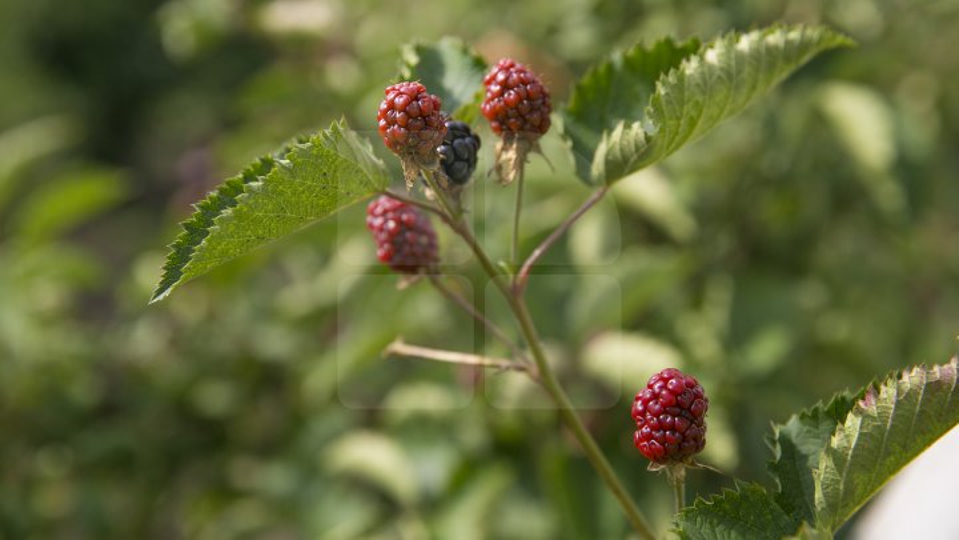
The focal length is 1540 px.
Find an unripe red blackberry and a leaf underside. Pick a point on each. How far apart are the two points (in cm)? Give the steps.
Unripe red blackberry: pixel (670, 418), depth ≈ 30.0 cm
Leaf underside: pixel (681, 95), depth ≈ 31.3 cm
Gap across the image ≈ 6.4 cm
Depth gap = 31.3 − 30.0 = 1.3 cm
Straight-line distance = √(gap across the image² + depth gap²) = √(6.4² + 1.3²) = 6.5 cm
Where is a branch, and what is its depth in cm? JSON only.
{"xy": [452, 356], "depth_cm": 33.4}
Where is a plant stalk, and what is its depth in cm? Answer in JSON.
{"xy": [544, 363], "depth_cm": 31.7}
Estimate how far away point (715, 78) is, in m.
0.317
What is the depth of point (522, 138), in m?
0.322
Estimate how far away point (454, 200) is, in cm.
31.5
